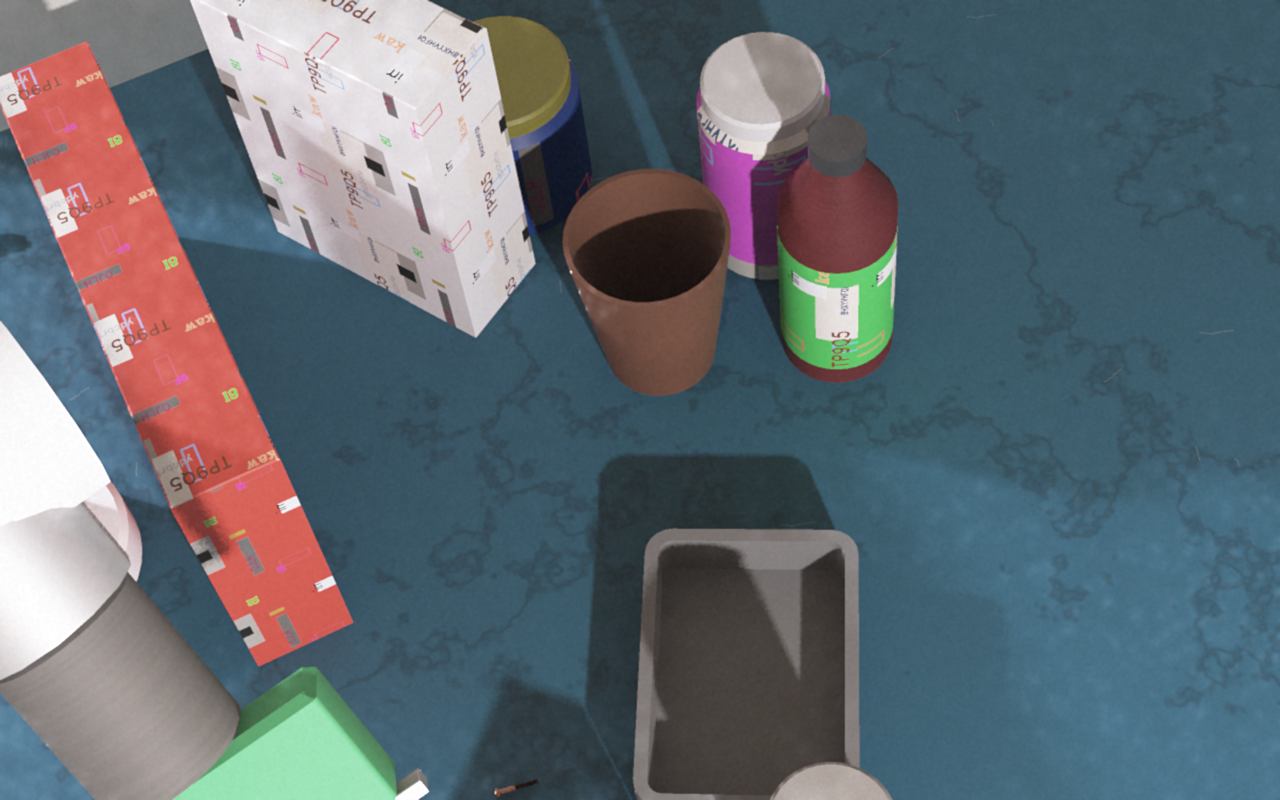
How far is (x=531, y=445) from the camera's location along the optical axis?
1.232 meters

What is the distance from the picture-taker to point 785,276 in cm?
117.6

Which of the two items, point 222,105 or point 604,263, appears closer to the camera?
point 604,263

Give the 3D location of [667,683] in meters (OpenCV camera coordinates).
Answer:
(0.015, 0.151, 1.147)

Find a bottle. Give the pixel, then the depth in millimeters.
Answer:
[837,256], 1129 millimeters

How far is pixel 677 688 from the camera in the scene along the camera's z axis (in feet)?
3.757

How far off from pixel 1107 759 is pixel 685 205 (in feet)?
1.226

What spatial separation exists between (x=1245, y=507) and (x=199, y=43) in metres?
0.841

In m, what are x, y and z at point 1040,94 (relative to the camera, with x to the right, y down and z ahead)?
(0.248, -0.189, 1.333)

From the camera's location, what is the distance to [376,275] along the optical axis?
128.6 cm

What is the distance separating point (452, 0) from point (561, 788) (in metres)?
0.551

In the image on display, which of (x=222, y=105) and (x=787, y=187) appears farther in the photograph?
(x=222, y=105)

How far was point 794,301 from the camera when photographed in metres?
1.186

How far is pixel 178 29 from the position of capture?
1.572 meters

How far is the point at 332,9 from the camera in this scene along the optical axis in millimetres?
1126

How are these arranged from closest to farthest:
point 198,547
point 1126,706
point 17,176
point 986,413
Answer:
point 198,547
point 1126,706
point 986,413
point 17,176

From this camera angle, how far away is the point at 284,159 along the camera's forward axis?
1.232m

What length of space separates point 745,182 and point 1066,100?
0.836 ft
